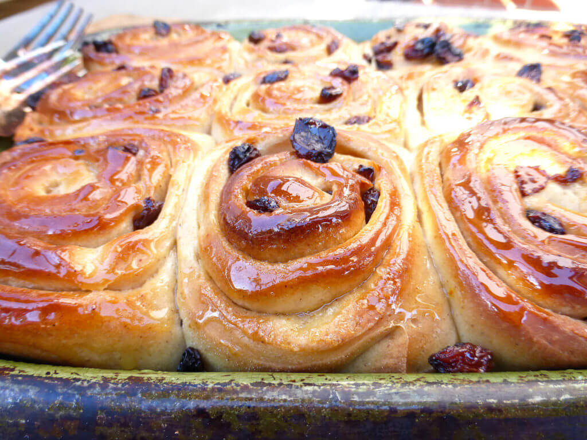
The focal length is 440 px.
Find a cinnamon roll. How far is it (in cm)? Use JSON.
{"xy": [306, 256], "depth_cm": 10.8}
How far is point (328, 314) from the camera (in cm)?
10.5
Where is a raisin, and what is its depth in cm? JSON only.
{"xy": [462, 359], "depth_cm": 10.0}
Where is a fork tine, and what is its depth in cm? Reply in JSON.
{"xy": [47, 73], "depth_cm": 20.8}
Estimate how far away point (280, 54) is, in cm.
21.1
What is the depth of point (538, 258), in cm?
10.3
